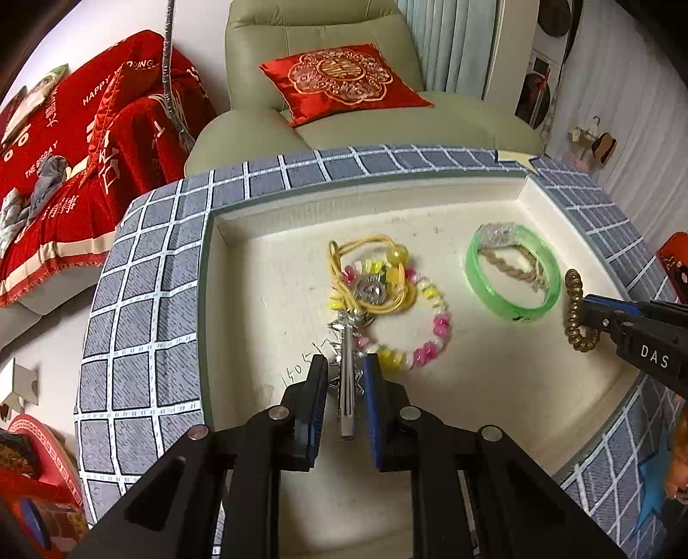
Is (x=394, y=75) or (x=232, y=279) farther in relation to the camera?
(x=394, y=75)

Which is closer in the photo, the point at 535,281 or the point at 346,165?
the point at 535,281

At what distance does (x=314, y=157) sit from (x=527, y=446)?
1.014 feet

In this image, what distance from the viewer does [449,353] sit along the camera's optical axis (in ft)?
0.45

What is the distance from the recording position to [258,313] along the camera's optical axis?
14.9cm

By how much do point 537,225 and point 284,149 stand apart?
16.55 inches

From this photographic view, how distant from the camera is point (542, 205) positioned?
0.20m

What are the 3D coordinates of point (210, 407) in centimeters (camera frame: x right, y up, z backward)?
(-5.7, -4.7, -9.3)

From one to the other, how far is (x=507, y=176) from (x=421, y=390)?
210 millimetres

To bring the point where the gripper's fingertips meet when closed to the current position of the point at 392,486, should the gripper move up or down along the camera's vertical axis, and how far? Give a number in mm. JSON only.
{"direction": "down", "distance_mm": 56}

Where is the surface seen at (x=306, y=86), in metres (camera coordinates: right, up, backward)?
(-0.111, 0.569, -0.555)

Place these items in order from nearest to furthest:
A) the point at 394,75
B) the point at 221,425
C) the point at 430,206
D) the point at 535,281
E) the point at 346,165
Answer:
the point at 221,425, the point at 535,281, the point at 430,206, the point at 346,165, the point at 394,75

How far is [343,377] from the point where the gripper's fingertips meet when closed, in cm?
1.4

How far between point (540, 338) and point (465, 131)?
610 mm

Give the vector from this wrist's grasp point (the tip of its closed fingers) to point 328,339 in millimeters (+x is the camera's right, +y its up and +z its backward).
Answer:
(-10, 11, -10)

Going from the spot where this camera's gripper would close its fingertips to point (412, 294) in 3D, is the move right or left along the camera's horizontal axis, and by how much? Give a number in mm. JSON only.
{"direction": "right", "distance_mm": 37}

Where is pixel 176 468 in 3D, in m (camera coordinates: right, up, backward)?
(-0.046, -0.047, -0.048)

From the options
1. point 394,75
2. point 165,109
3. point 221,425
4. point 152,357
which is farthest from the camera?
point 394,75

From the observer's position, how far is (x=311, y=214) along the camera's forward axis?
0.18 meters

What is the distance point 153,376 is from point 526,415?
0.731 ft

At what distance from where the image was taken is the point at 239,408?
0.12 metres

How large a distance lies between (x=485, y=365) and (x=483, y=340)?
0.050ft

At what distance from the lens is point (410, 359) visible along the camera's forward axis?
0.429ft

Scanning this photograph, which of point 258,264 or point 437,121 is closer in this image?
point 258,264

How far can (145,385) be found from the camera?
12.2 cm

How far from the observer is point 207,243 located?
142 mm

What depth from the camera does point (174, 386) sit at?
125 mm
